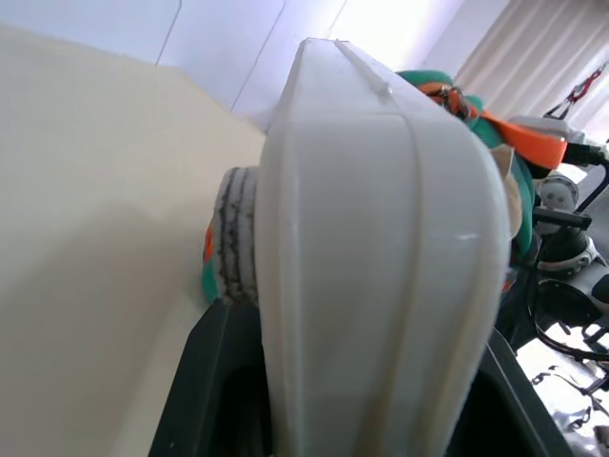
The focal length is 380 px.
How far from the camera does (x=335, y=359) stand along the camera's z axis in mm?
60

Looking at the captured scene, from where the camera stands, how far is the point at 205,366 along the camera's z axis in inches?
2.40

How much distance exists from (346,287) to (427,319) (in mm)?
14

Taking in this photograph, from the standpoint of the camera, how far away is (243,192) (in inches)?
2.41

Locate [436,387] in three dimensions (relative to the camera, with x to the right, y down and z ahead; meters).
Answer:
(0.022, 0.026, 0.061)

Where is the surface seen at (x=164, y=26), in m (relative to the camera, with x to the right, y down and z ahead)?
(-0.283, -0.412, 0.747)

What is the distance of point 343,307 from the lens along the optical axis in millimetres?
58

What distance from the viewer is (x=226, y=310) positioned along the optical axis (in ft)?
0.23

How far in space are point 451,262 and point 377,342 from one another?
1.7cm

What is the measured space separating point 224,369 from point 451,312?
0.122 ft

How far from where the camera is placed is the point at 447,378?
61 mm

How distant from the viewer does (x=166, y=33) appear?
2.493 ft

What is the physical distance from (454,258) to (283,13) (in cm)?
98.9

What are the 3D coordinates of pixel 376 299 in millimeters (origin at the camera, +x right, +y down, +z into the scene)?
(11, 11, 57)

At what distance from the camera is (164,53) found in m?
0.78

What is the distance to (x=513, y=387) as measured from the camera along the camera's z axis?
63 millimetres
